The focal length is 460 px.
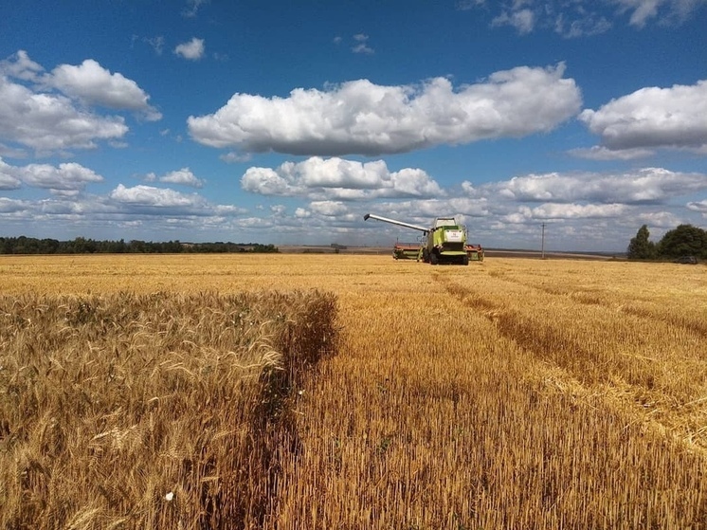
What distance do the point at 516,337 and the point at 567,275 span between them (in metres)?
21.3

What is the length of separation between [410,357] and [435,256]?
112 ft

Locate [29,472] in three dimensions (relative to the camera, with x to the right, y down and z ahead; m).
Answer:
(-1.44, 0.93, 2.03)

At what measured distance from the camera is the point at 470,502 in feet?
9.55

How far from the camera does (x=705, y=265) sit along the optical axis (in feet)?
182

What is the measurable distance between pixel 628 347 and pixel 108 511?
8.15 metres

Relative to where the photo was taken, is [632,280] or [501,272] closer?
[632,280]

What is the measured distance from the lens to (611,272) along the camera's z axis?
3152cm

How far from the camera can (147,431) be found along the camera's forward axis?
2.40 m

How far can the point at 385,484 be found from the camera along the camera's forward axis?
3.00 metres

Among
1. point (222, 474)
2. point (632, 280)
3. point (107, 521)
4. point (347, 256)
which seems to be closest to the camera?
point (107, 521)

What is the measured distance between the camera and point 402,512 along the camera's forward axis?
8.57ft

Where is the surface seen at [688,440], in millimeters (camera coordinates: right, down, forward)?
(3220, 1685, 4379)

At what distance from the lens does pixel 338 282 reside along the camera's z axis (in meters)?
21.9

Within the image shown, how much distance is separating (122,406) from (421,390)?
3551 millimetres

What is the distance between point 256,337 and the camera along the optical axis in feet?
14.8

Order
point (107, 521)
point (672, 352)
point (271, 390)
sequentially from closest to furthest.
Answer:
point (107, 521) → point (271, 390) → point (672, 352)

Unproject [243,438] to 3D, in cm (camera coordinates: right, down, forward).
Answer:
(-65, 101, 267)

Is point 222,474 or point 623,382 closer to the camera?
point 222,474

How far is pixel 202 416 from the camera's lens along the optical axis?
2643 mm

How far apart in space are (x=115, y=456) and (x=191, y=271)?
27.8 metres

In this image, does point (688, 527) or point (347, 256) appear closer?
point (688, 527)

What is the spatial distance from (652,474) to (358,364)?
360 cm
